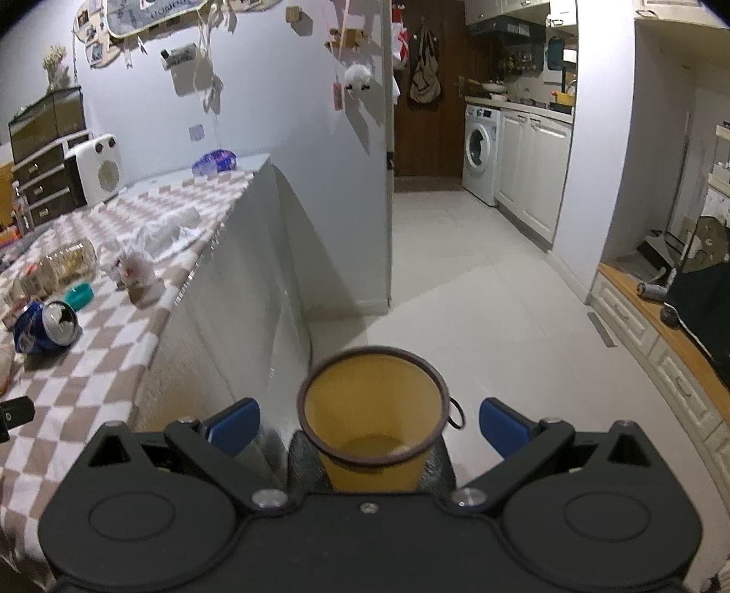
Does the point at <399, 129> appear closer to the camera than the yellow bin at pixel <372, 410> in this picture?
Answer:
No
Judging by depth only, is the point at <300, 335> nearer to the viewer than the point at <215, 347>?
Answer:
No
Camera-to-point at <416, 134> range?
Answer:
291.0 cm
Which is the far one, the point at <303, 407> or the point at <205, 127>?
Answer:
The point at <205, 127>
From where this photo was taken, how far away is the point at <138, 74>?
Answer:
75.3 cm
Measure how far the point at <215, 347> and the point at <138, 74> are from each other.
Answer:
113.0 cm
